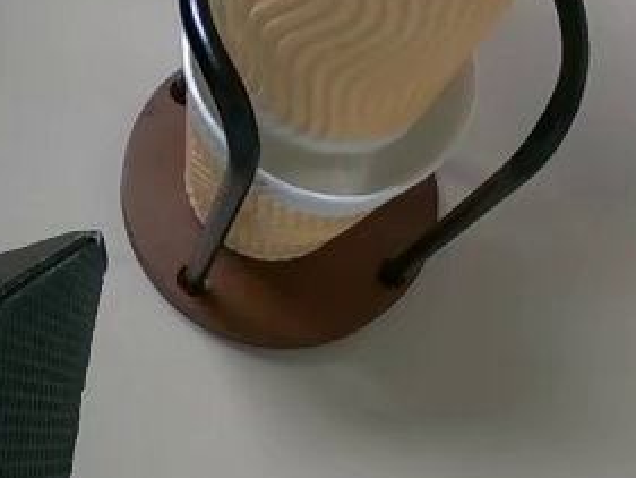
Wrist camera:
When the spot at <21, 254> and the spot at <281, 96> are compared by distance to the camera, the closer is the spot at <21, 254>.
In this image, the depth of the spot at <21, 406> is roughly 8.0 centimeters.
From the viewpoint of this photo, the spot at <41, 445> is 8.5 centimeters away.
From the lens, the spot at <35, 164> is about 28.0 centimeters away.
